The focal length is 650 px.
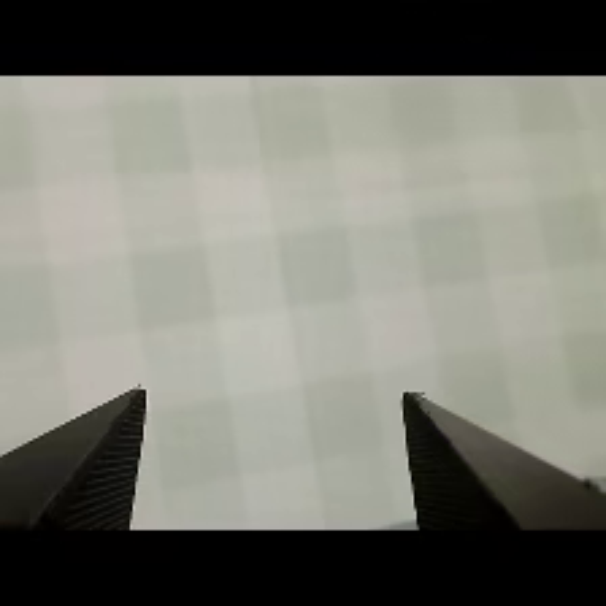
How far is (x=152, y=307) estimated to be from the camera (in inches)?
13.02

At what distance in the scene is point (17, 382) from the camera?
0.313m

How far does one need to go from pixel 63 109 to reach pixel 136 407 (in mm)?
264

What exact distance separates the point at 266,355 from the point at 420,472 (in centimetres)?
22.9

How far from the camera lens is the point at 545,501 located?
0.079 m

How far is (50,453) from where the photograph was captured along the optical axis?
0.298ft

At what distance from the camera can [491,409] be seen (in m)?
0.360

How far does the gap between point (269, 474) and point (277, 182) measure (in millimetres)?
155

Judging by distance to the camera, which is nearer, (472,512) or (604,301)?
(472,512)

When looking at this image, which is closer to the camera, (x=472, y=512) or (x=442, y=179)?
(x=472, y=512)

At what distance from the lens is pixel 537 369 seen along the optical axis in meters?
0.369

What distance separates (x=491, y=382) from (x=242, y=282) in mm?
149

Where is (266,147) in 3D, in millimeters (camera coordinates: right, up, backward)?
(-9, 90, -353)

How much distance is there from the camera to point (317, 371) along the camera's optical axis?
0.343 m

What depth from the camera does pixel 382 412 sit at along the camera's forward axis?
0.348 meters

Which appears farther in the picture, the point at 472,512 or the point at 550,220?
the point at 550,220

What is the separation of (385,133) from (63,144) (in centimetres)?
17.4

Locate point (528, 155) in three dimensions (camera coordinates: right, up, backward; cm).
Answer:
(14.6, 9.4, -38.5)

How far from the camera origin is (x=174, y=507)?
320 millimetres

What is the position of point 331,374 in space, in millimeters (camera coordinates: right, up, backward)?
(26, -32, -345)
